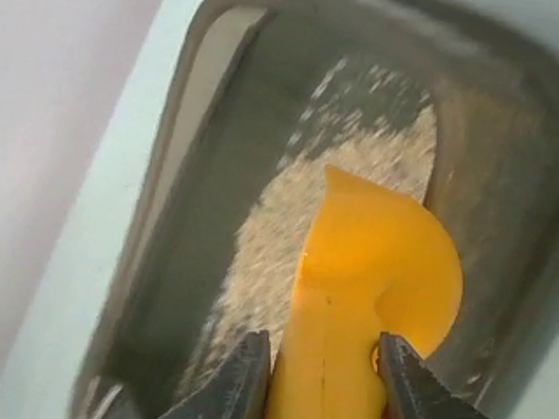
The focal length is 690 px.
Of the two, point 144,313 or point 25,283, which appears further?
point 25,283

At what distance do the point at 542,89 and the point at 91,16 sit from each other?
1.762ft

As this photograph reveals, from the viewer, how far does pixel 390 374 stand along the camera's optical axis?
0.377 feet

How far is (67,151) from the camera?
2.433 feet

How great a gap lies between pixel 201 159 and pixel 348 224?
259mm

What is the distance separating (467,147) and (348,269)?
0.295ft

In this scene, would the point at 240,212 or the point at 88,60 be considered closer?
the point at 240,212

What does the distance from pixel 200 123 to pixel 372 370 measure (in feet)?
1.009

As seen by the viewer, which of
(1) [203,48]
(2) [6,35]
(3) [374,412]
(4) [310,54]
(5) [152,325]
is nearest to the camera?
(3) [374,412]

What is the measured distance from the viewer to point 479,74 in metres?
0.247

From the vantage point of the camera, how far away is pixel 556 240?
0.814 feet

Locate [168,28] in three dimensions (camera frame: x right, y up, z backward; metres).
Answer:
(-0.101, 0.165, -0.648)

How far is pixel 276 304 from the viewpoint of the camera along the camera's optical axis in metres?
0.441

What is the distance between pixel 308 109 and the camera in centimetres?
45.3

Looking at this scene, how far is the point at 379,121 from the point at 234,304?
0.526 feet

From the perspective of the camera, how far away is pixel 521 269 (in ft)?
0.816

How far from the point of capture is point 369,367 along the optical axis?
12.8 centimetres

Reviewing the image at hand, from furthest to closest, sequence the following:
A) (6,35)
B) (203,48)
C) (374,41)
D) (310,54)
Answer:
1. (6,35)
2. (310,54)
3. (203,48)
4. (374,41)

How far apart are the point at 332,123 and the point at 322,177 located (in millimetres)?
36

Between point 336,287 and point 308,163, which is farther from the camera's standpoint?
point 308,163

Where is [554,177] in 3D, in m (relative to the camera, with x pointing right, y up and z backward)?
(0.099, 0.012, -0.243)

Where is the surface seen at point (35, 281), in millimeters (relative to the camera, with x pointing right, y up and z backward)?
(-277, -83, -794)

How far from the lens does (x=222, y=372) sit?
117 millimetres
